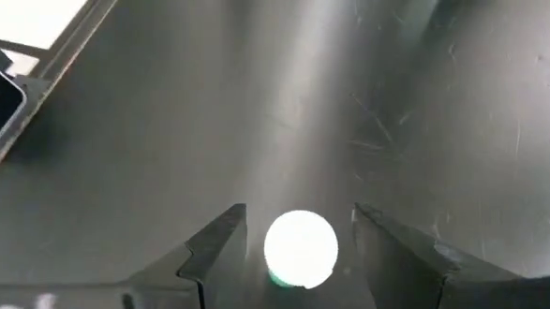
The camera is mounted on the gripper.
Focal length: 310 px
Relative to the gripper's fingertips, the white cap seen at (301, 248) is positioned 3mm to the left, 6mm down and 10mm back.
